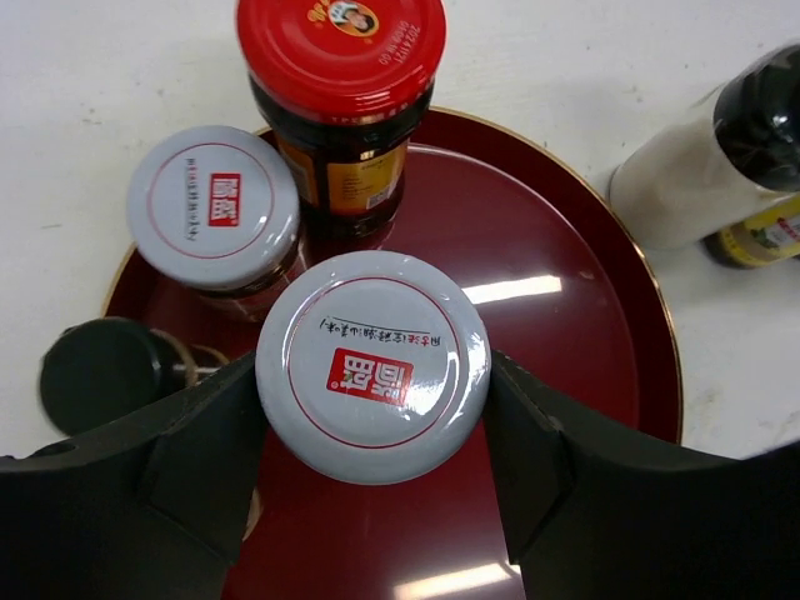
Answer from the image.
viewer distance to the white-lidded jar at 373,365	12.0cm
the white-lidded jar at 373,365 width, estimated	5.8cm
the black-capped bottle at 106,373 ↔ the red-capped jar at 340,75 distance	11.7cm
